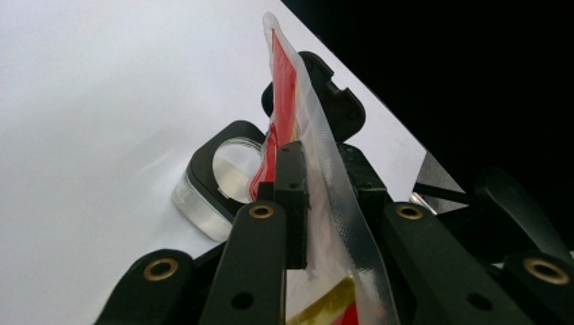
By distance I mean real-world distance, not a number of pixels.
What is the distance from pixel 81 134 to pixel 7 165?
5.5 centimetres

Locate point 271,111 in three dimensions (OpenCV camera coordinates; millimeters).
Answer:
(-13, -43, 247)

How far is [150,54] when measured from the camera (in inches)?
12.72

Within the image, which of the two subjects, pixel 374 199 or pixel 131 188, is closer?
pixel 374 199

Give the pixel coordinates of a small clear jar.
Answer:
[232, 168]

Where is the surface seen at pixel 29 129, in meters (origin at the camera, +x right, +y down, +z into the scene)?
(-0.214, -0.028, 0.242)

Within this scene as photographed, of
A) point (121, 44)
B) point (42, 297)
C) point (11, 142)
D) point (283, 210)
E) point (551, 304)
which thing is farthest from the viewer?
point (121, 44)

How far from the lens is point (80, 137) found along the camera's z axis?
0.258 metres

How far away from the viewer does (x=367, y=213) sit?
3.44 inches

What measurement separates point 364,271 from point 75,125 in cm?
28.7

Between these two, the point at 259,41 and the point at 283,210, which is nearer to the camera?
the point at 283,210

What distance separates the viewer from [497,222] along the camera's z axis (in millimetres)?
429

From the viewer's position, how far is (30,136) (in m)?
0.240

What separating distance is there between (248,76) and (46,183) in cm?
24.2

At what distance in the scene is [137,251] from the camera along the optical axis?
0.247 m

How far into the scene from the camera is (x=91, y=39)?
0.972 ft

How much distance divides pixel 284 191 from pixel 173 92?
27.9 centimetres

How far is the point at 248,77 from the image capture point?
381mm
